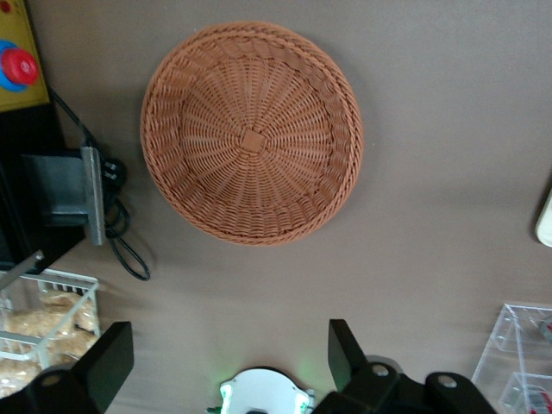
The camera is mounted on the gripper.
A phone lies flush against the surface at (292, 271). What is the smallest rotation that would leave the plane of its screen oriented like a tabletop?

0 deg

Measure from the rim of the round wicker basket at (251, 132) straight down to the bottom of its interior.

46 millimetres

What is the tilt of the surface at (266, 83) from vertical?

89 deg

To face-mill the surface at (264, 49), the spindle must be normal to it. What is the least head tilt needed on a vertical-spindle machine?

61 deg

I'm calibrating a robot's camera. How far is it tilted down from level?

64 deg

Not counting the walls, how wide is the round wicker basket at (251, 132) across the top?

276 millimetres

